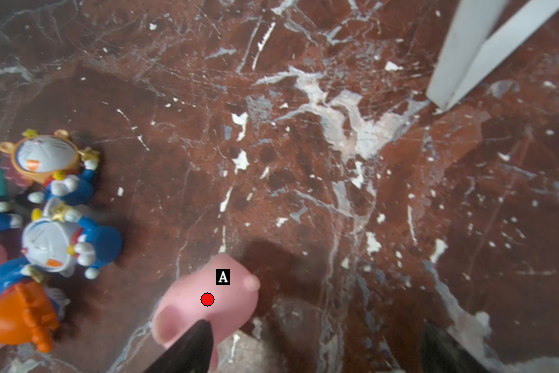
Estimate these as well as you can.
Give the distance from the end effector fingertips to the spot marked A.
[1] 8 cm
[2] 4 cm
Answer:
[2] 4 cm
